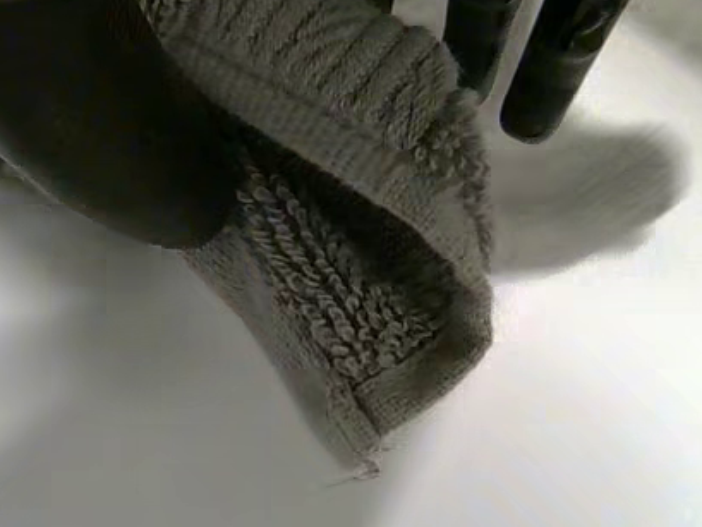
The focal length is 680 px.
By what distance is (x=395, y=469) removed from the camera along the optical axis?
0.17 metres

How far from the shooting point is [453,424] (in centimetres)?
18.7

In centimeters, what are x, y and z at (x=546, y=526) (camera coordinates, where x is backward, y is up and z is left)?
(-17.8, -6.7, -5.0)

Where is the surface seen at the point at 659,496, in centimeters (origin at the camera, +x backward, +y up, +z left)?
(-20.4, -6.7, -8.8)

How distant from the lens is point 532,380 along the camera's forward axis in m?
0.21

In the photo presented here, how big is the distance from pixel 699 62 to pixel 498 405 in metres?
0.57

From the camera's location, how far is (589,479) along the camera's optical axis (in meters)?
0.20

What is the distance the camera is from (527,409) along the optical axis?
20.3 centimetres

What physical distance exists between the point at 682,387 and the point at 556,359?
53mm

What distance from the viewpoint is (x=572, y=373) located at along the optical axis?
0.22 metres

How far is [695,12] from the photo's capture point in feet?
2.08

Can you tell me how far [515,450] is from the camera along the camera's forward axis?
190 mm

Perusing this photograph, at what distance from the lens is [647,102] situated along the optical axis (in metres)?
0.52

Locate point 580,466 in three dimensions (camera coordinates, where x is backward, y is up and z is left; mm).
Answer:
(-197, -57, -64)
